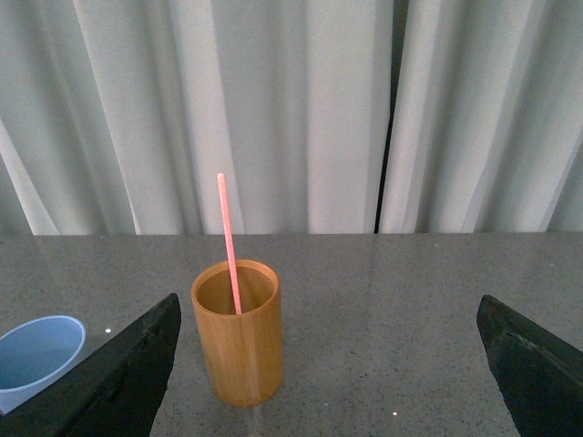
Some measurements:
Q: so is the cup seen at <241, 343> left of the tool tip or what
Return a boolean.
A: True
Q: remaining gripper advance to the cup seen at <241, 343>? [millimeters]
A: 144 mm.
